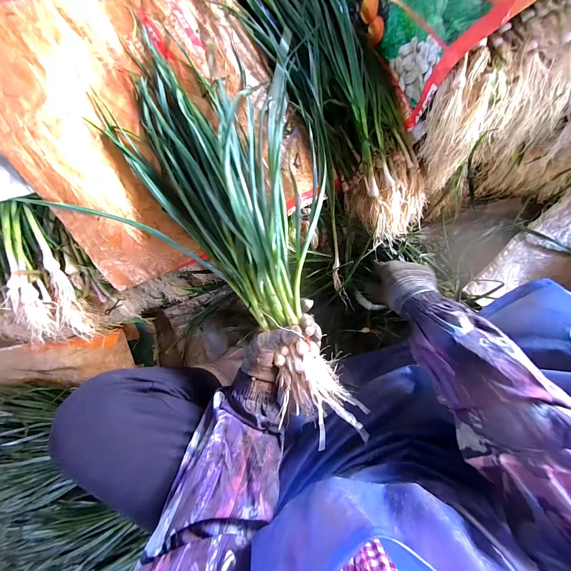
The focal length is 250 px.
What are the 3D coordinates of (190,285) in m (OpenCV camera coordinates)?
(-0.242, 0.000, 0.639)

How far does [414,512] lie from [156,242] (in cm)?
46.6

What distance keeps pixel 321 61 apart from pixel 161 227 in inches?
16.34

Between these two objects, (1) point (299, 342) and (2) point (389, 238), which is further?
(2) point (389, 238)

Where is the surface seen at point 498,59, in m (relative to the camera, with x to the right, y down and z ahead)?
(0.310, -0.328, 0.366)

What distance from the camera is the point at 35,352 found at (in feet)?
2.175

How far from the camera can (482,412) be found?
27.6 cm

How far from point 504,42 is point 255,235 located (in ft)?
1.486

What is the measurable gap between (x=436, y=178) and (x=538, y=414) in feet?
1.320

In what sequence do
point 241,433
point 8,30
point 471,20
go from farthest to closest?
point 8,30
point 471,20
point 241,433

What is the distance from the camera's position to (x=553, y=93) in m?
0.388

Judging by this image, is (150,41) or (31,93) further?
(150,41)

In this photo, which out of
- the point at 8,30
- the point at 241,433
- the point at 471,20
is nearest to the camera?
the point at 241,433

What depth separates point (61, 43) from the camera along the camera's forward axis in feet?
1.349

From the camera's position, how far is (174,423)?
0.326m

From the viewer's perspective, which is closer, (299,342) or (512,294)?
(299,342)

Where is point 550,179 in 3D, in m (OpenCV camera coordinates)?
(0.614, -0.246, 0.584)

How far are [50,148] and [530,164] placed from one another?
0.877 m

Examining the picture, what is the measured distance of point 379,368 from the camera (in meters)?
0.544

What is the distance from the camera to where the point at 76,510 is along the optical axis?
63.8 centimetres

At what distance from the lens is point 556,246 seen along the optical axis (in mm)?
690

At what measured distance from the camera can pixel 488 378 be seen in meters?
0.269

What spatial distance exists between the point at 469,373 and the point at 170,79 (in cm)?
63.2
